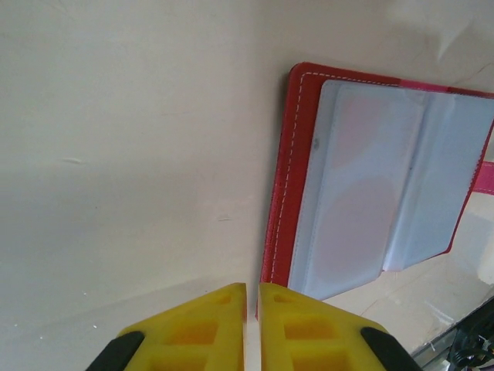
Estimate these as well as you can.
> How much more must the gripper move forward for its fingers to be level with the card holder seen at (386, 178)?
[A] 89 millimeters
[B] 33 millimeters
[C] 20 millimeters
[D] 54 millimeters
D
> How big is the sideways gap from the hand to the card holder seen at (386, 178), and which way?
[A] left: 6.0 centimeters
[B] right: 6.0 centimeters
B
